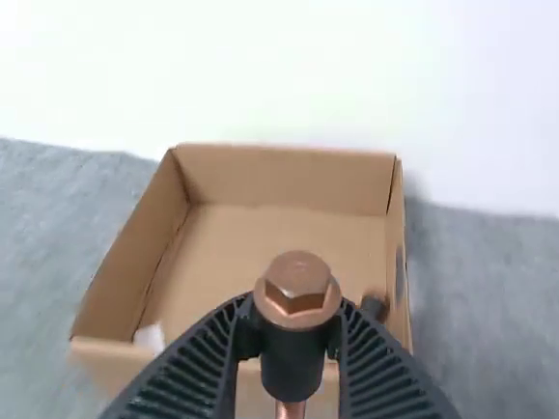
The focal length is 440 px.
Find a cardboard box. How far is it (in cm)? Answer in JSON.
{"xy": [219, 209], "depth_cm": 40.2}
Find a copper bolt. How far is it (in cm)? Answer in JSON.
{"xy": [288, 412], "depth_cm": 14.0}
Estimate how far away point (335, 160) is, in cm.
36.4
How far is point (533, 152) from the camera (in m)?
0.357
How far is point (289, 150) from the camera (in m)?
0.362
